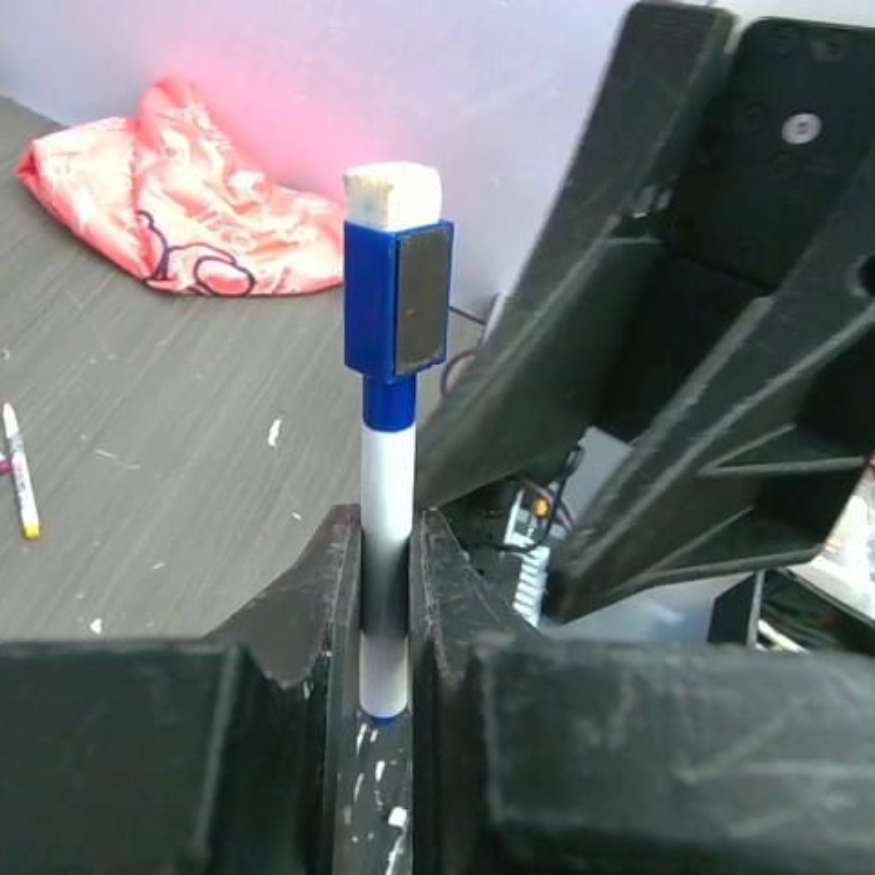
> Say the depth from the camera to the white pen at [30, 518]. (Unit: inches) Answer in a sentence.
From the lens, the white pen at [30, 518] is about 21.4 inches away.
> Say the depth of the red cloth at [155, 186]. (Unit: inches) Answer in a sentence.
From the lens, the red cloth at [155, 186] is about 29.2 inches away.
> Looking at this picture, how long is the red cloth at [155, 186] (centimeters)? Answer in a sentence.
Measured along its longest side, the red cloth at [155, 186] is about 29.8 centimeters.
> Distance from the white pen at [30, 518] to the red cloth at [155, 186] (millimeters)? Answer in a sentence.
The 3D distance between the red cloth at [155, 186] and the white pen at [30, 518] comes to 382 millimeters.
